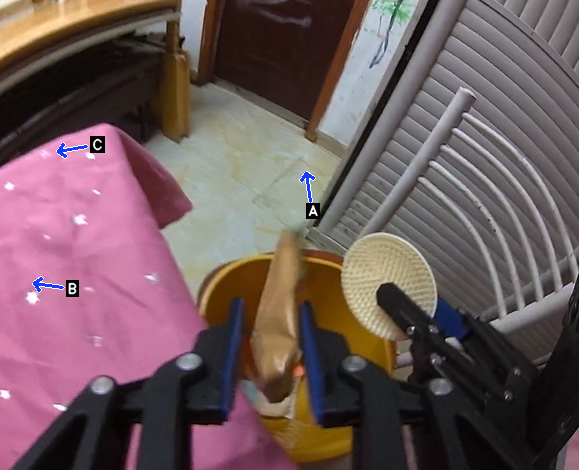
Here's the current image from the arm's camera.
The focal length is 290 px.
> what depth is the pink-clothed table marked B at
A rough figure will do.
Around 133 mm
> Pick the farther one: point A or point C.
Point A
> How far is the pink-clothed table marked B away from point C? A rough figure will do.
Around 134 mm
